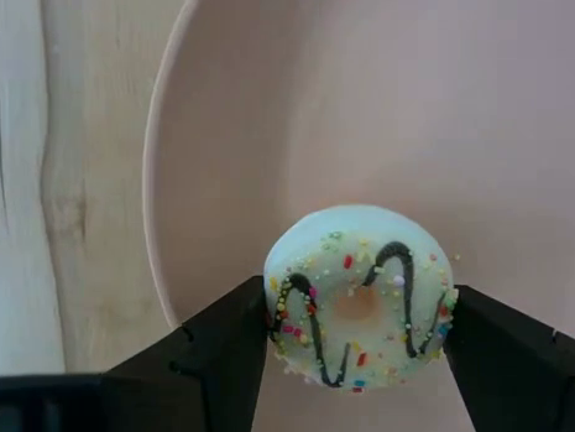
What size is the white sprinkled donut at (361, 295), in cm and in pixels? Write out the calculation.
Actual span ≈ 4.0 cm
Edges: (267, 306), (453, 289)
Span in the image = sqrt((453 - 267)^2 + (306 - 289)^2) = 187 px
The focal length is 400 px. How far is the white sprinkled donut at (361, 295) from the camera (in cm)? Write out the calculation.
Distance from the camera = focal length * actual span / span in the image = 400 * 4.0 / 187 = 8.6 cm
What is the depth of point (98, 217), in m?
0.116
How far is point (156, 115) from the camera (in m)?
0.087
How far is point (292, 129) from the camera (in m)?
0.105
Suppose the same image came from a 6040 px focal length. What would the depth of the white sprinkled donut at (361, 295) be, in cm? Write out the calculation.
Distance from the camera = focal length * actual span / span in the image = 6040 * 4.0 / 187 = 129.2 cm
